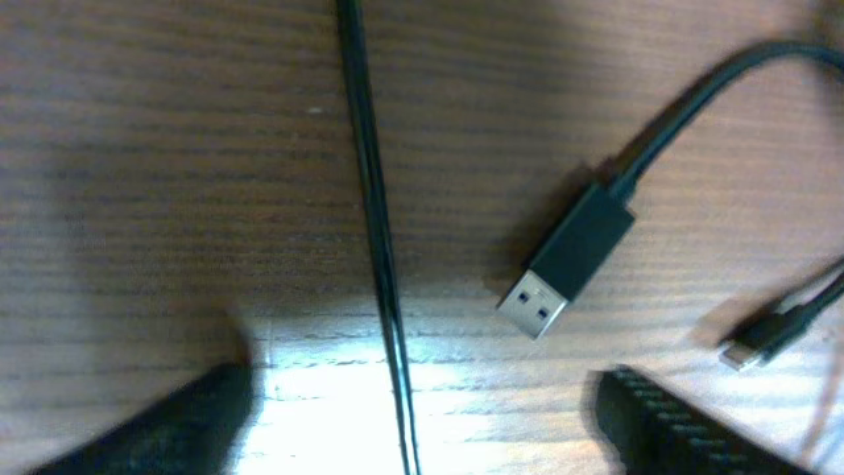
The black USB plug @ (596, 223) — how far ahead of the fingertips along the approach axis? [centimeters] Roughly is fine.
That'd be 2 centimeters.
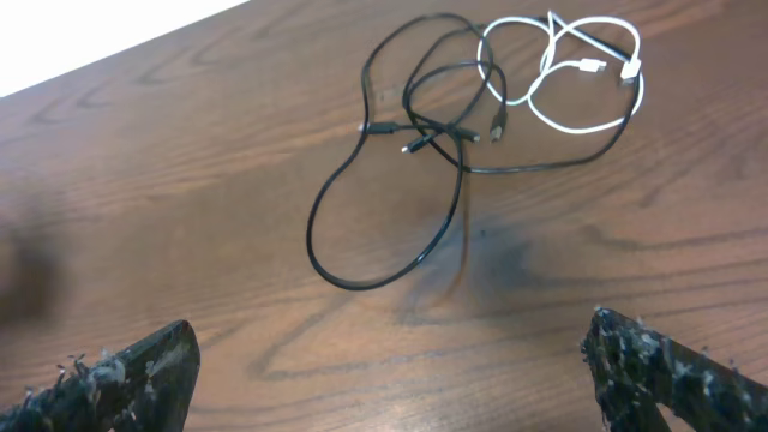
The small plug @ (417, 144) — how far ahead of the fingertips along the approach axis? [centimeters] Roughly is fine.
That'd be 33 centimeters.
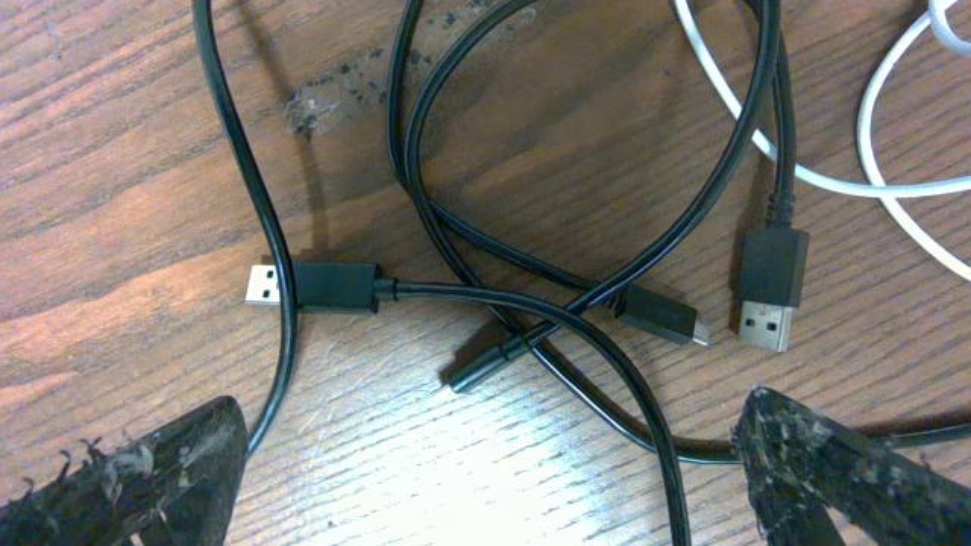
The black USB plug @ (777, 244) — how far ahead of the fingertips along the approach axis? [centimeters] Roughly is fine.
That'd be 5 centimeters.
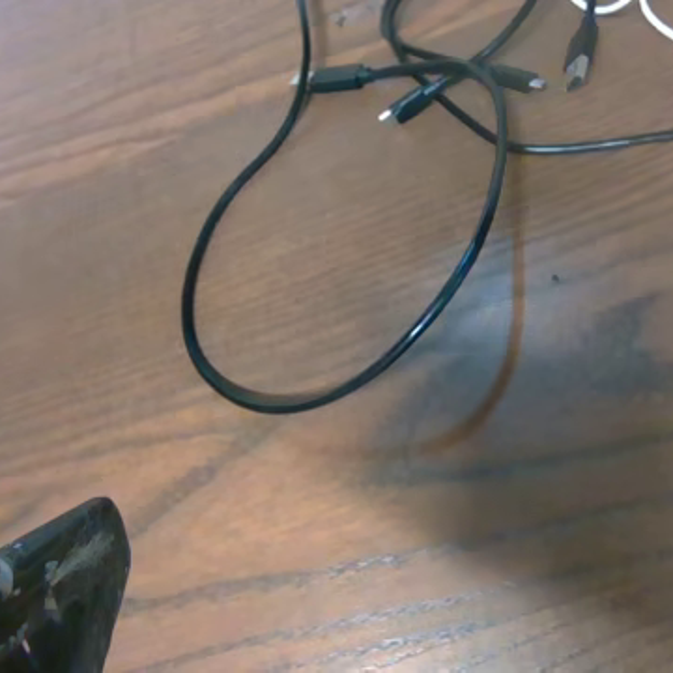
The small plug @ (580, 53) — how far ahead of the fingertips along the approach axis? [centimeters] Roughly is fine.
That'd be 24 centimeters.
